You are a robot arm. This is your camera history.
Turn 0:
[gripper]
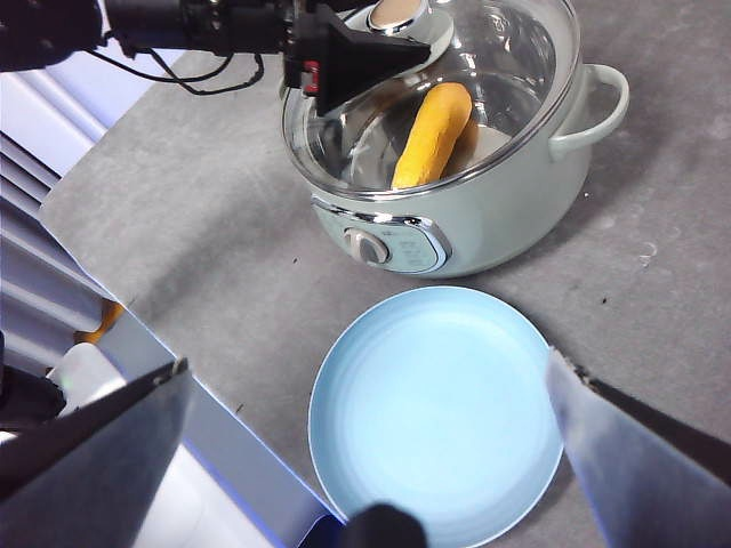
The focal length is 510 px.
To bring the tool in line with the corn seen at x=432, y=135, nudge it right.
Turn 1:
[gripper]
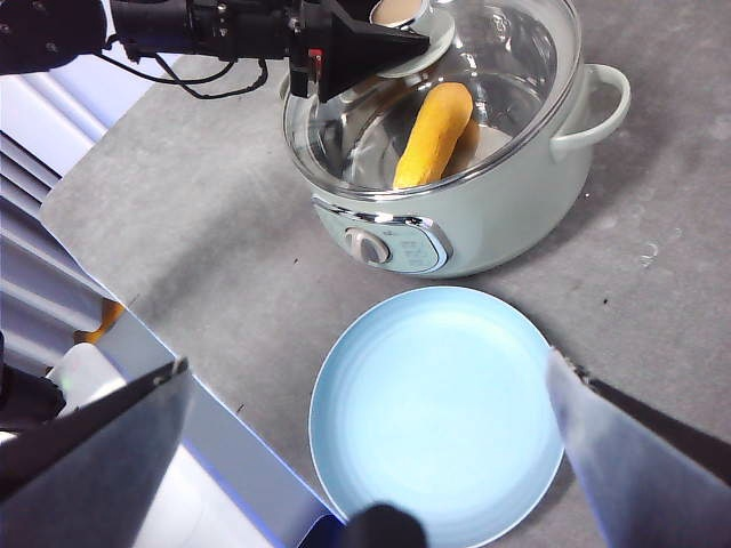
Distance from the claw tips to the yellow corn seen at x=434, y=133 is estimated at 34.3 cm.
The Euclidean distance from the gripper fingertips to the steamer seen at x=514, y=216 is 27.5 cm.
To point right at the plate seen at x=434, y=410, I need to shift 4.8 cm to the right and 17.6 cm down.
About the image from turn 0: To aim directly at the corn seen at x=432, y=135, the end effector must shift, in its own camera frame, up.
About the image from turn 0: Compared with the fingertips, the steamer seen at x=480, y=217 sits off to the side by 7.7 cm to the right.
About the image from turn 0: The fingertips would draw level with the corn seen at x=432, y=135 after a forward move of 33.7 cm.
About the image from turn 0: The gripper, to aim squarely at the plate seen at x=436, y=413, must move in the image down.
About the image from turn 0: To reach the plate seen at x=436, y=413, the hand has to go right.
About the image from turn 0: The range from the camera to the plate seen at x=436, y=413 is 40.4 cm.
